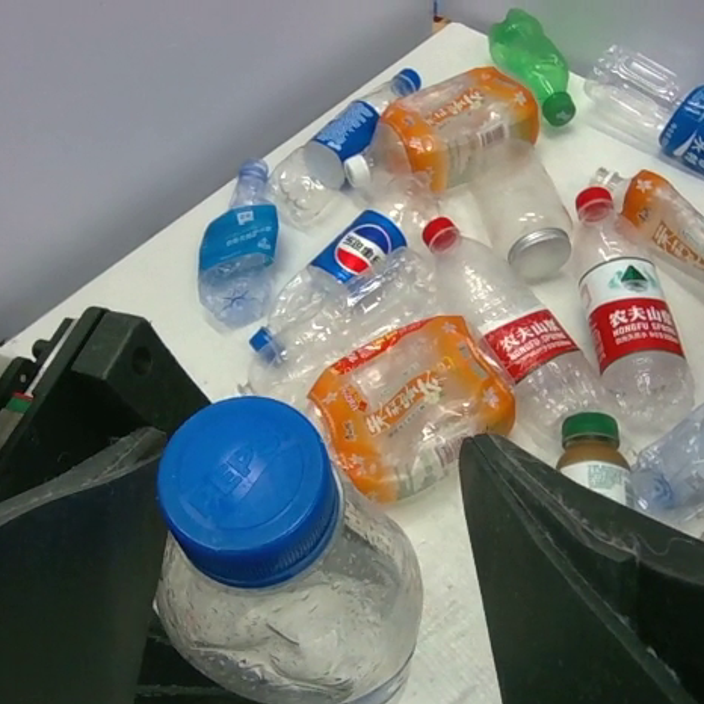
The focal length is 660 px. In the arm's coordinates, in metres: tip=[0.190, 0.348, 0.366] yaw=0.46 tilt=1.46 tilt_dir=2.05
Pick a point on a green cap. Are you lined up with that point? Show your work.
Green cap: at (586, 423)
Spot straight below the gripper: (417, 679)
Gap right in the picture ≈ 0.139 m
Gap up in the picture ≈ 0.160 m
Picture right, in the arm's axes = (cos(yaw), sin(yaw)) = (cos(0.46), sin(0.46)) = (0.896, 0.444)
Picture up, in the arm's axes = (-sin(yaw), cos(yaw)) = (-0.444, 0.896)
Move = gap right × picture right + gap up × picture up = 0.139 × (0.896, 0.444) + 0.160 × (-0.444, 0.896) = (0.054, 0.205) m
Goal = tip + move = (0.190, 0.348) + (0.054, 0.205) = (0.244, 0.553) m
Distance to move = √(0.054² + 0.205²) = 0.212 m
Lined up (within 0.02 m)? 0.212 ≥ 0.02, so no
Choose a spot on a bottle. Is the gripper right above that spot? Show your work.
Bottle: at (644, 369)
Spot straight below the gripper: (417, 679)
Gap right in the picture ≈ 0.185 m
Gap up in the picture ≈ 0.193 m
Picture right, in the arm's axes = (cos(yaw), sin(yaw)) = (cos(0.46), sin(0.46)) = (0.896, 0.444)
Picture up, in the arm's axes = (-sin(yaw), cos(yaw)) = (-0.444, 0.896)
Move = gap right × picture right + gap up × picture up = 0.185 × (0.896, 0.444) + 0.193 × (-0.444, 0.896) = (0.080, 0.255) m
Goal = tip + move = (0.190, 0.348) + (0.080, 0.255) = (0.270, 0.603) m
Distance to move = √(0.080² + 0.255²) = 0.267 m
Lined up (within 0.02 m)? 0.267 ≥ 0.02, so no
